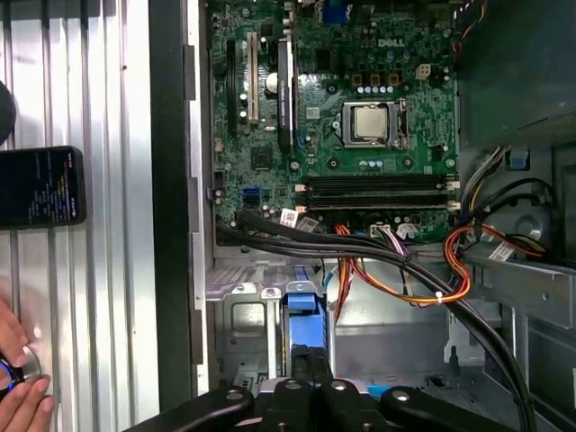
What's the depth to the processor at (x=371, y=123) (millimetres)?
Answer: 350 mm
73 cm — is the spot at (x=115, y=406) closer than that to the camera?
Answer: Yep
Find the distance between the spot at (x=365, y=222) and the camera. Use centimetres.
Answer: 34.5 cm
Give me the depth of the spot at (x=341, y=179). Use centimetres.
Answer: 35.0 cm
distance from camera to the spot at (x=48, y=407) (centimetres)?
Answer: 36.2 cm
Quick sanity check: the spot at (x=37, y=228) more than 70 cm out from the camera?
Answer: Nope
